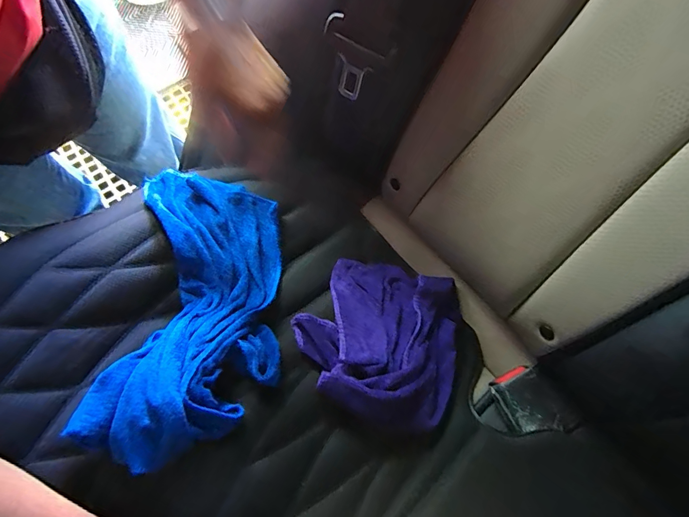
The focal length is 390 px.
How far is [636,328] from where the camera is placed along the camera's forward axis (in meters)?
0.318

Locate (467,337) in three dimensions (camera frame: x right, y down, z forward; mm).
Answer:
(152, 98, 475)

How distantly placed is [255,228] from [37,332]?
0.783 ft

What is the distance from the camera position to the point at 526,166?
1.178 feet

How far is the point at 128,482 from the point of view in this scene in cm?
35.7

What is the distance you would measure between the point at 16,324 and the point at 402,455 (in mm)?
405

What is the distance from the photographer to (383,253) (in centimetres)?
52.0

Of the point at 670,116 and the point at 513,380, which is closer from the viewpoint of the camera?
the point at 670,116

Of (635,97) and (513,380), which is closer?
(635,97)

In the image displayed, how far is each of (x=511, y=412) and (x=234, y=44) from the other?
447mm

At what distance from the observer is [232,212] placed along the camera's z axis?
460mm

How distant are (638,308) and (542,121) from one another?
17.6 cm

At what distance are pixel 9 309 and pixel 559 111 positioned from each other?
1.745ft

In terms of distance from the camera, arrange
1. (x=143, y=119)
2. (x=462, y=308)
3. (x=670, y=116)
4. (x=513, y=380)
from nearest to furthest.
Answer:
(x=670, y=116) < (x=513, y=380) < (x=462, y=308) < (x=143, y=119)

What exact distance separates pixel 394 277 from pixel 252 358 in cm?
19.2

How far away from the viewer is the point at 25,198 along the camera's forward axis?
0.612 metres

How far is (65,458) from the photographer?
34.2 centimetres

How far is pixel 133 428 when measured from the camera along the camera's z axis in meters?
0.325

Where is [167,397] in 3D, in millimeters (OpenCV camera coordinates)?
(-156, 122, 339)

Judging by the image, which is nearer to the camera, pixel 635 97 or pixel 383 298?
pixel 635 97

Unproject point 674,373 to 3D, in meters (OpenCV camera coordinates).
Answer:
(0.255, 0.089, 0.298)

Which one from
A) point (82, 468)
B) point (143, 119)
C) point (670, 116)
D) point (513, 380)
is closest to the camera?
point (670, 116)

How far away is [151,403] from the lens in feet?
1.096
